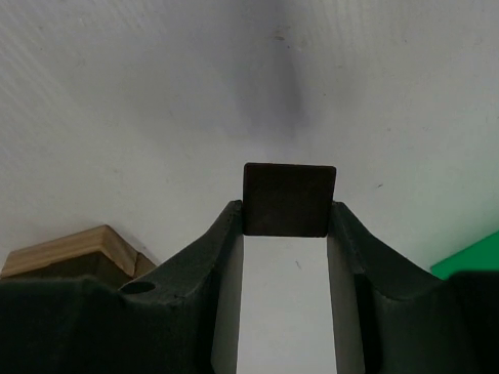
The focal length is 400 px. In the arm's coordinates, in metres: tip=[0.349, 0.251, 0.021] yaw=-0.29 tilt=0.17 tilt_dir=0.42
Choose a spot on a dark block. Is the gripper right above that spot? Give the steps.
Dark block: at (288, 199)
Where the gripper would land: (289, 198)
Offset right in the picture ≈ -0.001 m
Offset up in the picture ≈ 0.009 m
Picture right, in the arm's axes = (cos(yaw), sin(yaw)) = (cos(-0.29), sin(-0.29)) = (0.958, -0.286)
Picture up, in the arm's axes = (-sin(yaw), cos(yaw)) = (0.286, 0.958)
Move = offset right · picture right + offset up · picture up = -0.001 · (0.958, -0.286) + 0.009 · (0.286, 0.958) = (0.002, 0.009) m
New position = tip + move = (0.349, 0.251) + (0.002, 0.009) = (0.351, 0.260) m
Length of the move = √(0.002² + 0.009²) = 0.009 m
Lined up (within 0.02 m)? 0.009 < 0.02, so yes
